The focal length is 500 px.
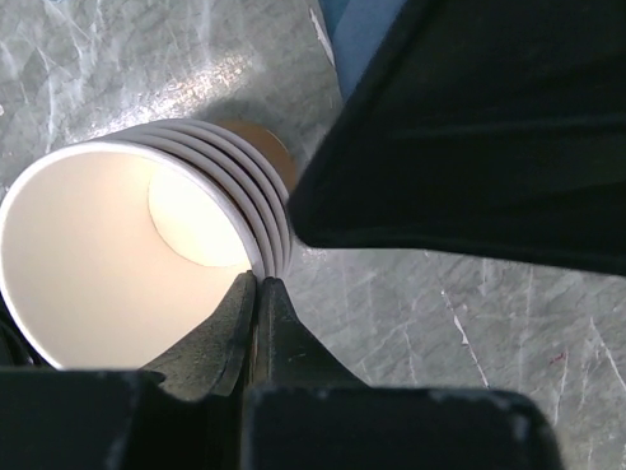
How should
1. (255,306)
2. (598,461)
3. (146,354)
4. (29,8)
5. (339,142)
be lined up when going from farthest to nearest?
(598,461), (29,8), (146,354), (255,306), (339,142)

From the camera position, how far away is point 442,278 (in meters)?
0.313

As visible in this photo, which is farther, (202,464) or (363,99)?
(363,99)

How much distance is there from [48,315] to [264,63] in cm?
17.2

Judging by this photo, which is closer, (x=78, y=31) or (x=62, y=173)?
(x=62, y=173)

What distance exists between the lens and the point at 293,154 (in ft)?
0.932

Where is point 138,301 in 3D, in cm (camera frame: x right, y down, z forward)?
(-6.9, 2.6, 19.2)

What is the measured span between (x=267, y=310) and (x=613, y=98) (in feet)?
0.247

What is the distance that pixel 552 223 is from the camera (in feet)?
0.281

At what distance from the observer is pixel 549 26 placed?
0.074 m

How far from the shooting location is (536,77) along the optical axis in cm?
7.9

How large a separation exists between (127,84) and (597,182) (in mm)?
249

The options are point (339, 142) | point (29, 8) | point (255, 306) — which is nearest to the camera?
point (339, 142)

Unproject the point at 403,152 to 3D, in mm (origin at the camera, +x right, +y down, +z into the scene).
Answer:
(17, -16, 94)

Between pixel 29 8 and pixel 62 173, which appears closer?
pixel 62 173

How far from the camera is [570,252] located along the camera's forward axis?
0.270 feet

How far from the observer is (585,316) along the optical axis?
0.327 metres

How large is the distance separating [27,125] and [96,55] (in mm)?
58

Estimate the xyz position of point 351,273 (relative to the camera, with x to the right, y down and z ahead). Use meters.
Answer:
(0.024, 0.023, 0.310)

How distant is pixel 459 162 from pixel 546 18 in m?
0.026

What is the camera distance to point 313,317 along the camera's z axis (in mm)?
318

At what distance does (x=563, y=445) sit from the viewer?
0.359 meters

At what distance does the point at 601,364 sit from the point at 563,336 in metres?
0.036
